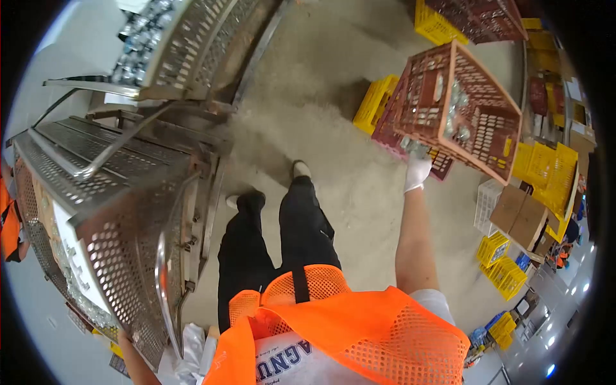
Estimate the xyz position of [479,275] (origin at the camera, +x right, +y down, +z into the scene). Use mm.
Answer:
(2539, 1105, 1793)

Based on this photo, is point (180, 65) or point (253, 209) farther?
point (253, 209)

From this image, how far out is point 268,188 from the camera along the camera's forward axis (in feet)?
3.80

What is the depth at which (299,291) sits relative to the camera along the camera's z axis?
0.40 m

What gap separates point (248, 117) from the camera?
3.331 ft

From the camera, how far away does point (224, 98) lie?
2.850 feet

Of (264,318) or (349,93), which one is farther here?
(349,93)

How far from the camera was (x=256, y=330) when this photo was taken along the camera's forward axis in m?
0.28

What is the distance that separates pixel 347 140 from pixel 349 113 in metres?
0.16

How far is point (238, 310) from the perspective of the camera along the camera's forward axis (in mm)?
415

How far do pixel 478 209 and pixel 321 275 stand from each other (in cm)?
184.5

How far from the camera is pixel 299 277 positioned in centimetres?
42.6

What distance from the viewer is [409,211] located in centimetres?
40.6

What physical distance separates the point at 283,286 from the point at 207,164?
1.641ft

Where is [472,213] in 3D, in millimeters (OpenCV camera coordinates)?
(1642, 140, 1367)

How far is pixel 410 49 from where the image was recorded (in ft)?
2.97

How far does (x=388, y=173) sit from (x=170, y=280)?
1.27m

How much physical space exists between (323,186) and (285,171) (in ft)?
0.80

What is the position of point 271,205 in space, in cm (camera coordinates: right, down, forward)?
(-18.8, 3.8, 119.5)

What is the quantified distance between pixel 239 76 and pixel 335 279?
3.336ft
